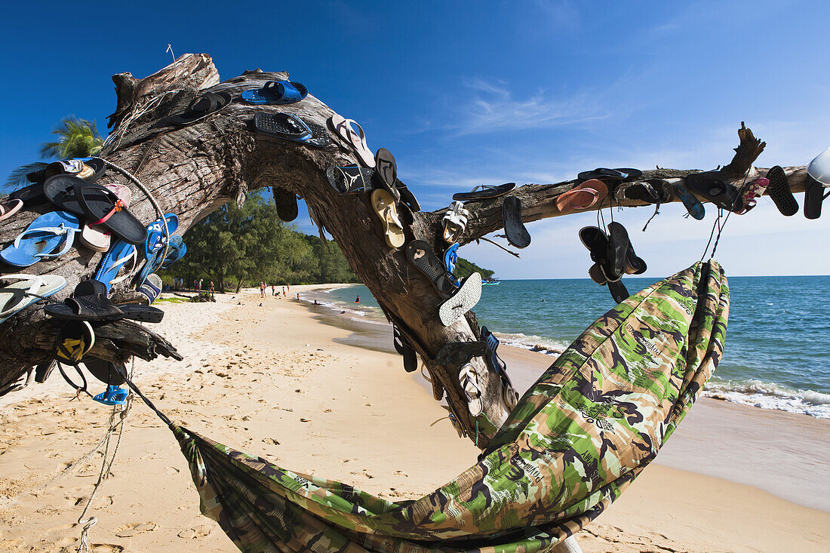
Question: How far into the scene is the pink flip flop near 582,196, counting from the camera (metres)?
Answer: 1.869m.

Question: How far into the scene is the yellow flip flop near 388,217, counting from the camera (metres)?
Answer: 1.765m.

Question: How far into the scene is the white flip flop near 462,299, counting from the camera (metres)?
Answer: 1.808m.

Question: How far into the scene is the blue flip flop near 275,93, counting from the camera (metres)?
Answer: 1.878m.

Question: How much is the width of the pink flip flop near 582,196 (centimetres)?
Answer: 9.8cm.

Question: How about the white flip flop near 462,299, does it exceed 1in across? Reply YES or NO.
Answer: YES.

